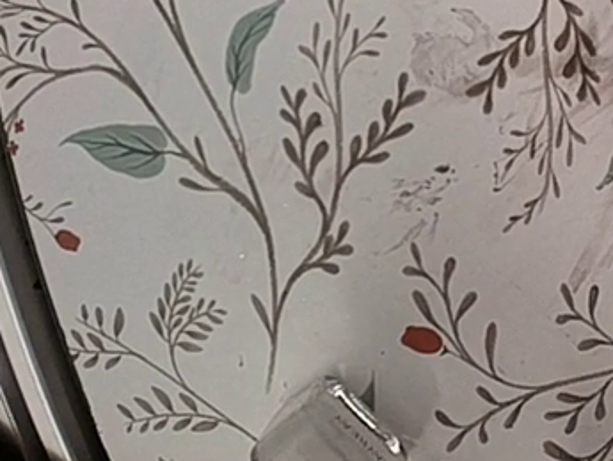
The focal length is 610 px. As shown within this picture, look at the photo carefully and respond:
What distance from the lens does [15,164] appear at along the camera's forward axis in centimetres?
16.9

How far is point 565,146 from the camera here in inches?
5.67

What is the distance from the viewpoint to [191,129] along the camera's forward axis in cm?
15.9

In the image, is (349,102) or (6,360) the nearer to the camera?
(349,102)

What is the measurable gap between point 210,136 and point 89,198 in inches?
1.60

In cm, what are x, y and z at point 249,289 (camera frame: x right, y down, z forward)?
(-1.5, 1.6, 16.0)

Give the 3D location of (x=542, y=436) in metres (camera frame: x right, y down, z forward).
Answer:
(0.064, 0.057, 0.150)

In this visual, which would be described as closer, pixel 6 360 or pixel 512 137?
pixel 512 137

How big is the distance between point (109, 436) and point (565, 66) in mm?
167

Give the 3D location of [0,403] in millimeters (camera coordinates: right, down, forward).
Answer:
(-101, 57, 177)

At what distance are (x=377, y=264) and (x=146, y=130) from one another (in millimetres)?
72

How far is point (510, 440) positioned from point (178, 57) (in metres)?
0.138

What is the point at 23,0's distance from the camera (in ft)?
0.544

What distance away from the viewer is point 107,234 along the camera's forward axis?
166mm

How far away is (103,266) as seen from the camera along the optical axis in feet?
0.548

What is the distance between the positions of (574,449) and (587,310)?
40 mm

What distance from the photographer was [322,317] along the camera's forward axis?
15.8 centimetres

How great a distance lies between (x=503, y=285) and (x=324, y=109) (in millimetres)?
65

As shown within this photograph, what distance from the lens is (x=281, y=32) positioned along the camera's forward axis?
0.154 meters

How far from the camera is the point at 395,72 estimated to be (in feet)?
0.491

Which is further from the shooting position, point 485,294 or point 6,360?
point 6,360
